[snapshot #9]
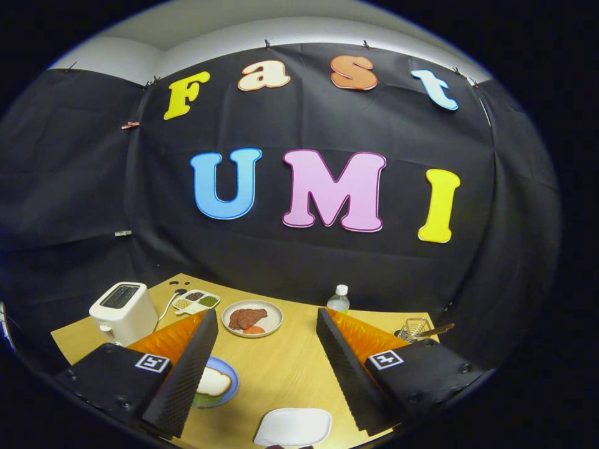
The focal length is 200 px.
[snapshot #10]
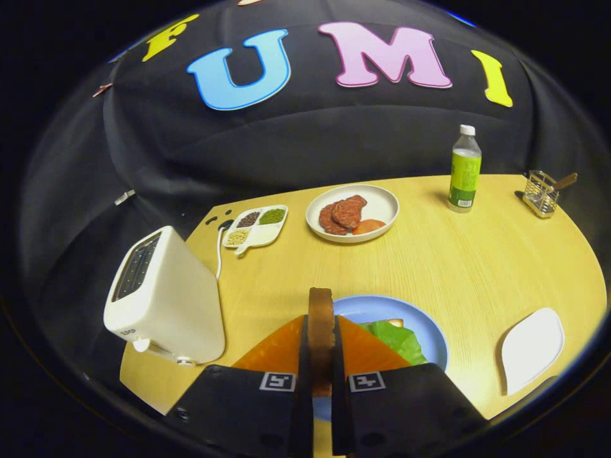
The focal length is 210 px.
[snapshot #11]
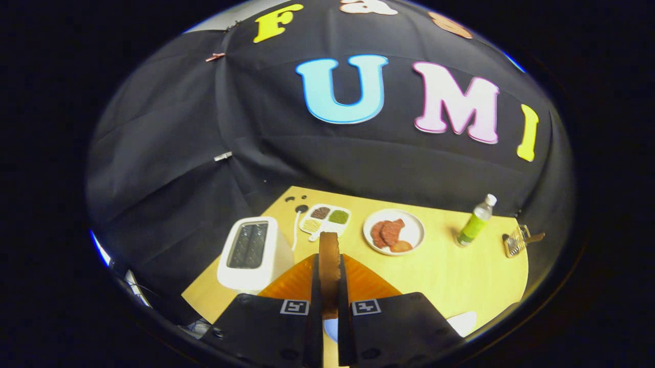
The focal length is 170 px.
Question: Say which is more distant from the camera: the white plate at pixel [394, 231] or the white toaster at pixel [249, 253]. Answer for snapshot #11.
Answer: That's the white plate.

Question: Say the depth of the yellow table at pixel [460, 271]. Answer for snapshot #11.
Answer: That's 32.7 centimeters.

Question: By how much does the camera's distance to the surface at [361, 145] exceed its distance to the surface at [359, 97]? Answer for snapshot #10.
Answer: It's 10.2 centimeters deeper.

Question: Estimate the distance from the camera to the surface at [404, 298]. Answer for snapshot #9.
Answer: The surface at [404, 298] sits about 70.0 centimeters away.

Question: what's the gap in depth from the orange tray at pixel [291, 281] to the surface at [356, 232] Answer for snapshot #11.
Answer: That's about 43.9 centimeters.

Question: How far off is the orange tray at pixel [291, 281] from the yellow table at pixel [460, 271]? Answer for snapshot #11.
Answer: The distance is about 51.3 centimeters.

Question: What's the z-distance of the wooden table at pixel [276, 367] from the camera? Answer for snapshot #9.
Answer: That's 39.6 centimeters.

